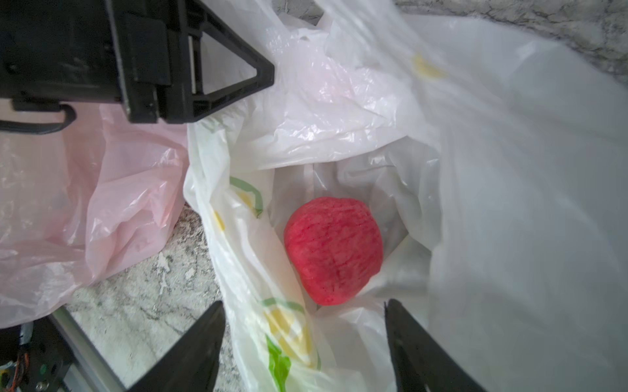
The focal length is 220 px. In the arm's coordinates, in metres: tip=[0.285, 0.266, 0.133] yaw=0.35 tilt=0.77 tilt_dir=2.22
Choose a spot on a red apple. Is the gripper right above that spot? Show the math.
Red apple: pixel (334, 251)
Spot straight below the gripper: (330, 293)
Gap right in the image ≈ 0.005 m
Gap up in the image ≈ 0.025 m
Image right, in the arm's axes = (cos(yaw), sin(yaw)) = (cos(0.35), sin(0.35)) = (0.939, 0.343)
Image up, in the arm's axes = (-sin(yaw), cos(yaw)) = (-0.343, 0.939)
Move = gap right · image right + gap up · image up = 0.005 · (0.939, 0.343) + 0.025 · (-0.343, 0.939) = (-0.004, 0.025) m
Goal = tip + move = (0.285, 0.266) + (-0.004, 0.025) = (0.281, 0.291) m
Distance to move = √((-0.004)² + 0.025²) = 0.025 m
Lined up (within 0.02 m)? 0.025 ≥ 0.02, so no
